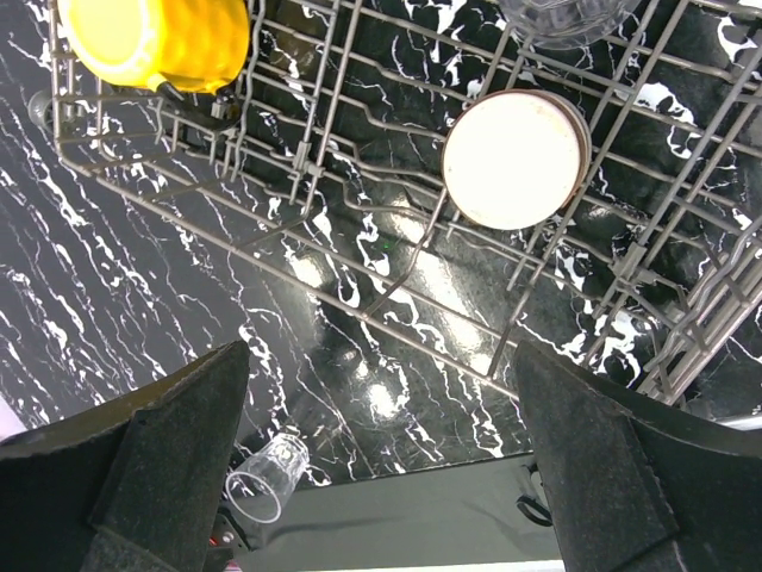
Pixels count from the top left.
From the fingertips, the distance to the yellow mug at (149,44) comes to 25.4 centimetres.
